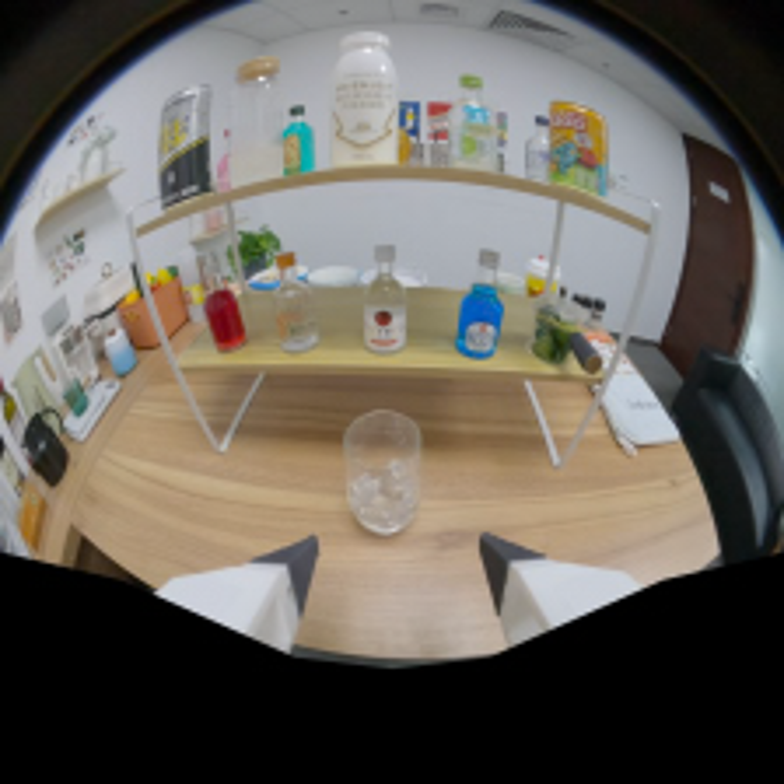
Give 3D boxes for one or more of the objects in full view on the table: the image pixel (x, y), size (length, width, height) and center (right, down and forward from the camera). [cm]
- clear glass cup: [379, 446]; [6.9, 6.2, 13.5]; [-0.8, 9.1, 27.8] cm

